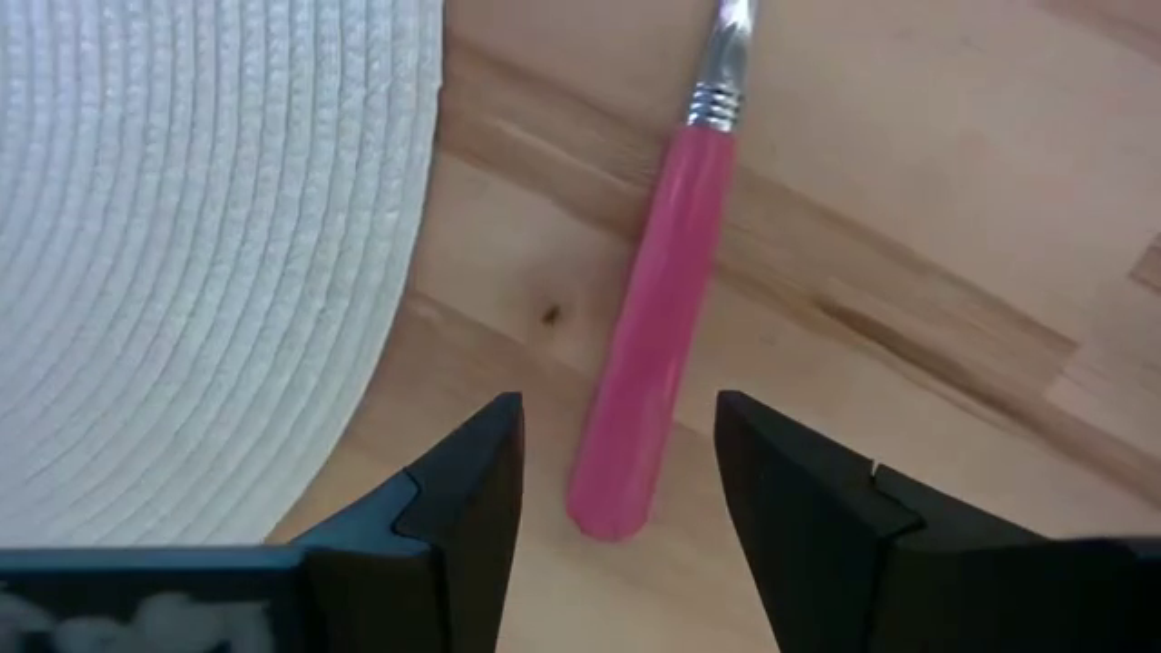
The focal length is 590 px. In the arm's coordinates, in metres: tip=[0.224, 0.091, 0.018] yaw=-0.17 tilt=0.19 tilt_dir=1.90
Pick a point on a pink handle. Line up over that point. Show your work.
Pink handle: pixel (652, 311)
Spot straight below the gripper: (634, 385)
Offset right in the image ≈ 0.003 m
Offset up in the image ≈ 0.017 m
Image right, in the arm's axes = (cos(yaw), sin(yaw)) = (cos(-0.17), sin(-0.17)) = (0.986, -0.169)
Image up, in the arm's axes = (-sin(yaw), cos(yaw)) = (0.169, 0.986)
Move = offset right · image right + offset up · image up = 0.003 · (0.986, -0.169) + 0.017 · (0.169, 0.986) = (0.006, 0.016) m
Target = tip + move = (0.224, 0.091) + (0.006, 0.016) = (0.230, 0.107) m
Length of the move = √(0.006² + 0.016²) = 0.017 m
Lined up before moving (within 0.02 m)? 0.017 < 0.02, so yes
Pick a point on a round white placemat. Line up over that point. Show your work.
Round white placemat: pixel (200, 236)
Spot straight below the gripper: (634, 385)
Offset right in the image ≈ -0.101 m
Offset up in the image ≈ 0.032 m
Image right, in the arm's axes = (cos(yaw), sin(yaw)) = (cos(-0.17), sin(-0.17)) = (0.986, -0.169)
Image up, in the arm's axes = (-sin(yaw), cos(yaw)) = (0.169, 0.986)
Move = offset right · image right + offset up · image up = -0.101 · (0.986, -0.169) + 0.032 · (0.169, 0.986) = (-0.094, 0.049) m
Target = tip + move = (0.224, 0.091) + (-0.094, 0.049) = (0.130, 0.140) m
Length of the move = √((-0.094)² + 0.049²) = 0.106 m
Lined up before moving (within 0.02 m)? 0.106 ≥ 0.02, so no
